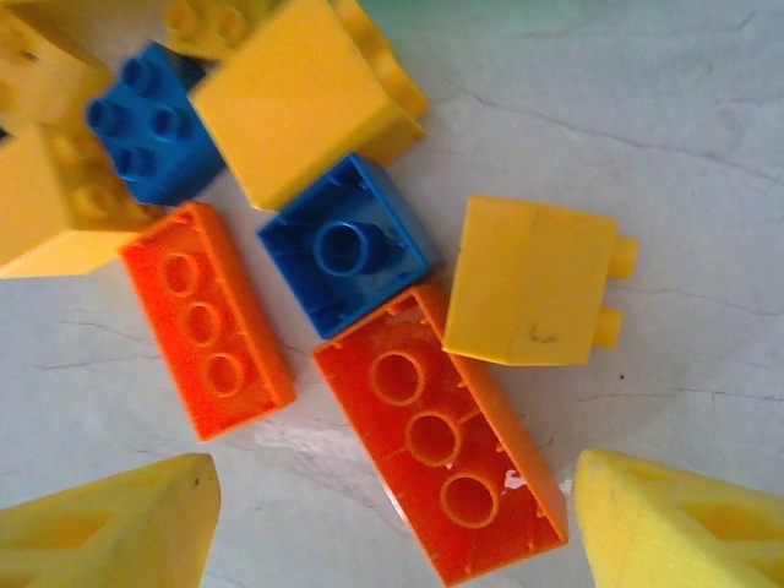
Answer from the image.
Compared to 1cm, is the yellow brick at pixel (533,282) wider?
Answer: Yep.
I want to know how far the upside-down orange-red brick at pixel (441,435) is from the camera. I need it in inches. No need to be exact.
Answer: 5in.
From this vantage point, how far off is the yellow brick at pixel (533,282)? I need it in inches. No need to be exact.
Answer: 4in.
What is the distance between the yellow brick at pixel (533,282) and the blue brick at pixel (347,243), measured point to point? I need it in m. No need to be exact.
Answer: 0.05m.
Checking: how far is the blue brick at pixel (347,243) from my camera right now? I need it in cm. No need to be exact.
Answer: 12cm.
